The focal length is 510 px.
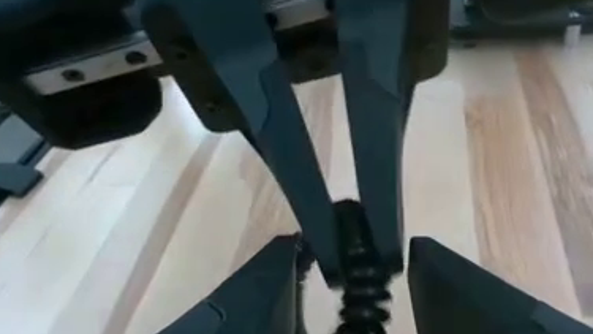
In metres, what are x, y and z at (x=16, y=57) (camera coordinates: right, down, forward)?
(-0.079, -0.031, 0.145)

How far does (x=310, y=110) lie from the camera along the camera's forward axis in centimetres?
39.6

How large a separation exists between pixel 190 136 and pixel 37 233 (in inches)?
4.89

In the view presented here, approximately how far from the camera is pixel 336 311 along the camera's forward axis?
25.2 centimetres

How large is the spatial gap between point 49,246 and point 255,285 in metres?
0.280

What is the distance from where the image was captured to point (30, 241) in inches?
12.73

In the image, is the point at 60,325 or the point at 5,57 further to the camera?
the point at 60,325

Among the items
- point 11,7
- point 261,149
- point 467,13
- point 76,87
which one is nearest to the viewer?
point 261,149

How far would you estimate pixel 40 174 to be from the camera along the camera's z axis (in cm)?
37.3

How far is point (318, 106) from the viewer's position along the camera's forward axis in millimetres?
399

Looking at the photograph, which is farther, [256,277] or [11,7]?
[11,7]

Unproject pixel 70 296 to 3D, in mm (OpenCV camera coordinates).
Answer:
(-124, 71, 283)

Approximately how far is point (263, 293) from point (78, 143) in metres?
0.118

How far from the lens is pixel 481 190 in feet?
0.989

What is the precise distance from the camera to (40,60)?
0.147 m

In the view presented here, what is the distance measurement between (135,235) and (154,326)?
0.072m

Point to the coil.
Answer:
[347,314]

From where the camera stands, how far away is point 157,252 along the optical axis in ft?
0.988
